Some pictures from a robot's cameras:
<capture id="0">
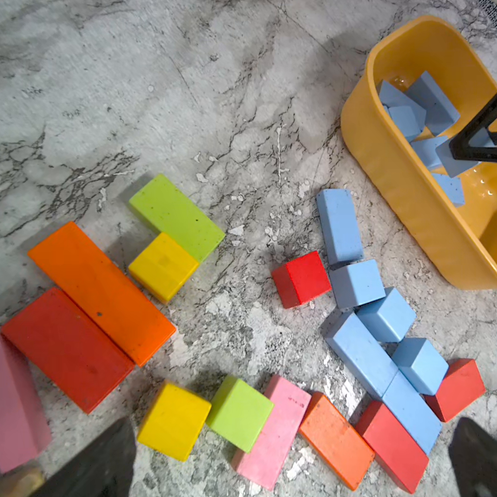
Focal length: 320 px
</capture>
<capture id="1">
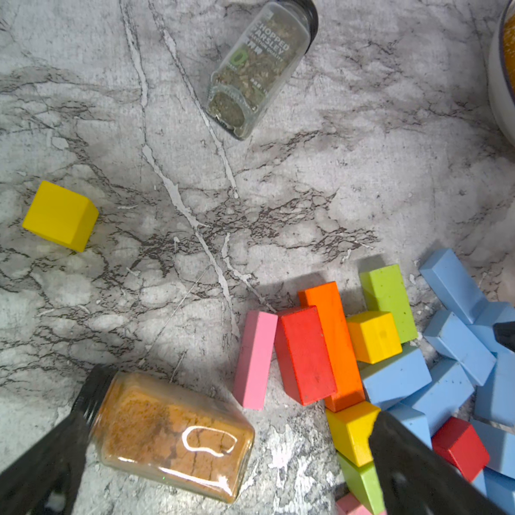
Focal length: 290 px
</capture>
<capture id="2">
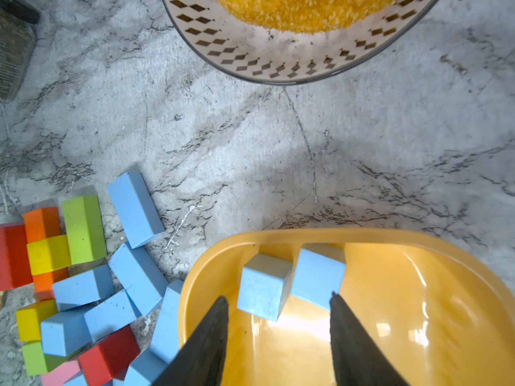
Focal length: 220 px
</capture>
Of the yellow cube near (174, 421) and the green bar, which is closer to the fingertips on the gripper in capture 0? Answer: The yellow cube.
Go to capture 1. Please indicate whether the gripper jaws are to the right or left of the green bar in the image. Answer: Left.
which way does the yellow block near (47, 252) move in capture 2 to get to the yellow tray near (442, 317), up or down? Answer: Down.
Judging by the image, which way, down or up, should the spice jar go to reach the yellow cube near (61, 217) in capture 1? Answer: Down.
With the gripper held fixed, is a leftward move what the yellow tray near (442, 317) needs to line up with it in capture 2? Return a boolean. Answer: True
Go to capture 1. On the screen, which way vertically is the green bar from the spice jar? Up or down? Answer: Down.
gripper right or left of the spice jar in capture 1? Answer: Left.
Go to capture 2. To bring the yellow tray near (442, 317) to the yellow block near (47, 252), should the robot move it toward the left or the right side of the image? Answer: Left.
